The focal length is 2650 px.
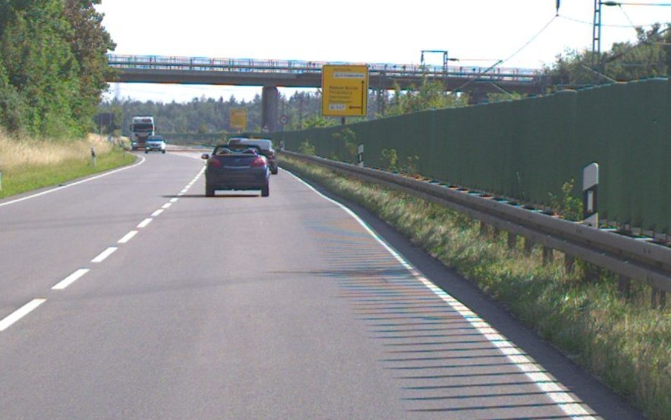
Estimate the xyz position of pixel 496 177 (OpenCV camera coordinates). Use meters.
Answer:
(2.31, -0.46, 38.03)

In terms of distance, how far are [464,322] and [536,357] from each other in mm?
3253

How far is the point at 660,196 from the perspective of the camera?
21608mm

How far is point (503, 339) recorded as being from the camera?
64.2 ft

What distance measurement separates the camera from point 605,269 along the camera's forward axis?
25.0 m

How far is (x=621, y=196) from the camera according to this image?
879 inches

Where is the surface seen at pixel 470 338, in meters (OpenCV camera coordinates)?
(1.01, 0.95, 19.80)

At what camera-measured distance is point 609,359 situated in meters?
17.8

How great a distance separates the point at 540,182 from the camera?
1242 inches

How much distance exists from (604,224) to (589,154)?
182 centimetres

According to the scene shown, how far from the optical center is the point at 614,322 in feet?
66.0

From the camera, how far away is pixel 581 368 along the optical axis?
17.4m

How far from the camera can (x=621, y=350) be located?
17.5 m

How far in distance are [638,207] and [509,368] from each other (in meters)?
5.87

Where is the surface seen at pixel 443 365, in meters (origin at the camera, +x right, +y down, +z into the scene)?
(0.71, 1.02, 17.49)
